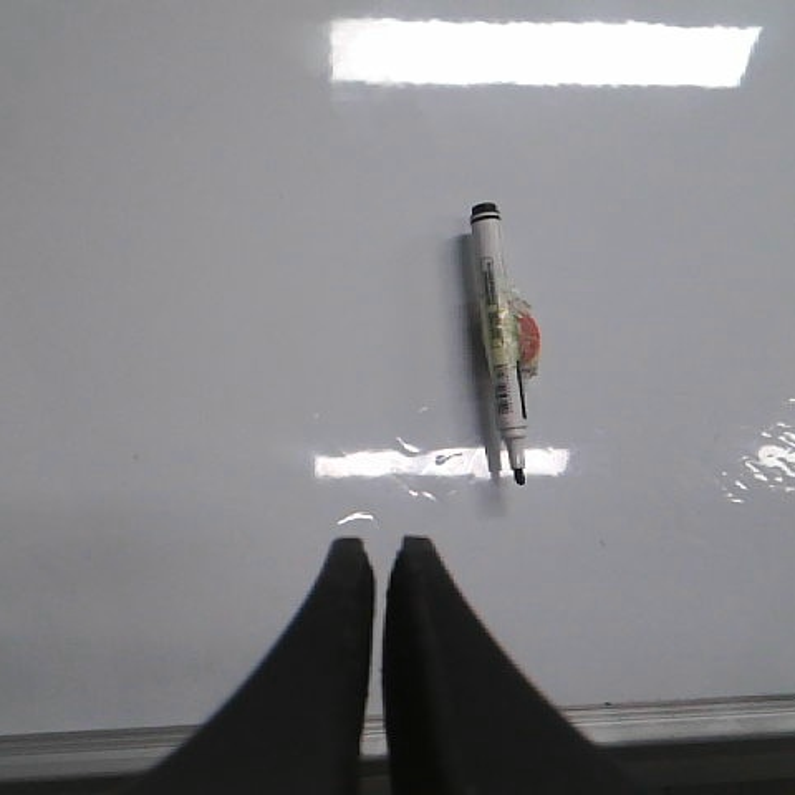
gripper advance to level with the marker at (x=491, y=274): 11.3 inches
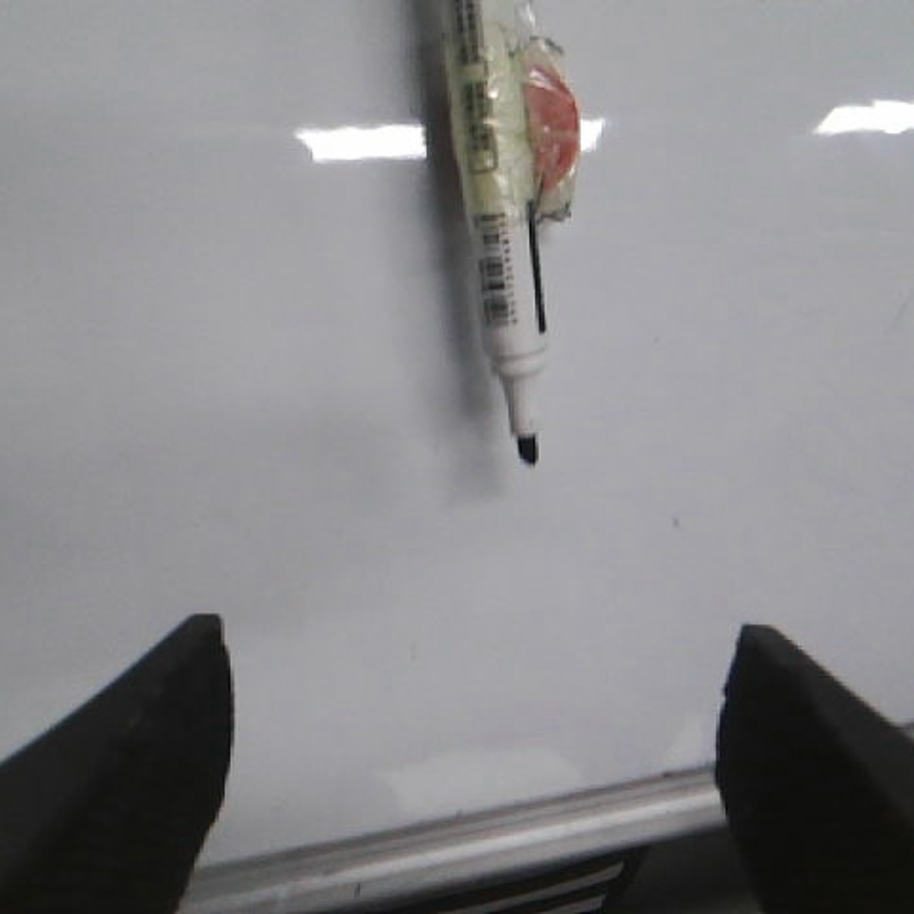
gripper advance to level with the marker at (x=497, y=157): 4.1 inches
